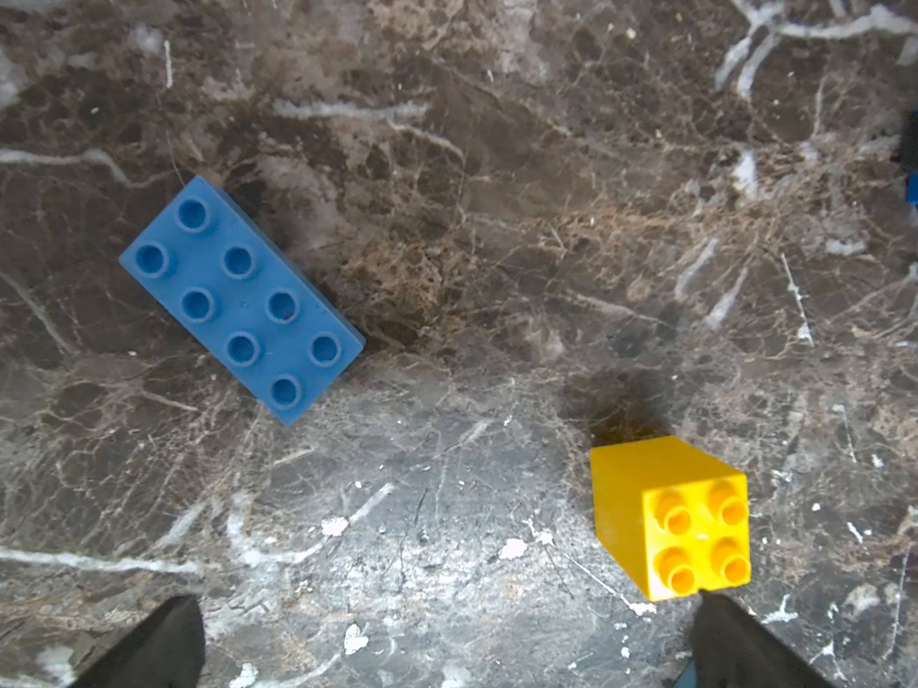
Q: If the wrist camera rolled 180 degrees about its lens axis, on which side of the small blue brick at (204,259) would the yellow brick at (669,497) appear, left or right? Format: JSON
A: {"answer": "left"}
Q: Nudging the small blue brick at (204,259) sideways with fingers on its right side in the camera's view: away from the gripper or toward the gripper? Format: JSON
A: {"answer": "away from the gripper"}
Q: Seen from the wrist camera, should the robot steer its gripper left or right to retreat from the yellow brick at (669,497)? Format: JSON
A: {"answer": "left"}
